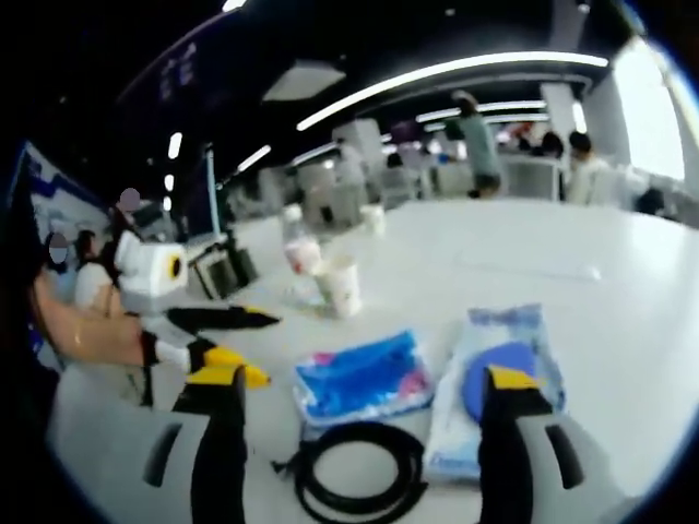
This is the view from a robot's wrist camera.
Input: The surface at (507, 134) closer than the surface at (403, 292)? (Y/N)
Output: N
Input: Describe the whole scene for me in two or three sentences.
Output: A wide-angle camera looks across a white table in a busy indoor room, with gripper fingers with yellow tips at the bottom of the view. Packets, a coil of black cable, a cup and a bottle sit on the table. Several people are in the background under long ceiling lights.
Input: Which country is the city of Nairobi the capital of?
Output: Kenya
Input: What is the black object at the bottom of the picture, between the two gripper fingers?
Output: A coiled black cable
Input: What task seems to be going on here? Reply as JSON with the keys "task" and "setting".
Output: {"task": "handling or picking up items on a tabletop with a gripper", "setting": "large indoor room with people"}
Input: Out of the surface at (458, 336) and the white pouch seen at (451, 429), which one is the farther away? Reply in plain English.
Output: The surface at (458, 336), by depth.
Input: Measure how far the surface at (507, 134) and the white pouch seen at (451, 429) are from each other. Reply in plain English.
Output: About 609.8 cm.
Input: Does the surface at (298, 338) lie beyond 20 cm of the camera? (Y/N)
Output: Y
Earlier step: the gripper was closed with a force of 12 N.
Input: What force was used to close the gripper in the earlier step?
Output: 12 N
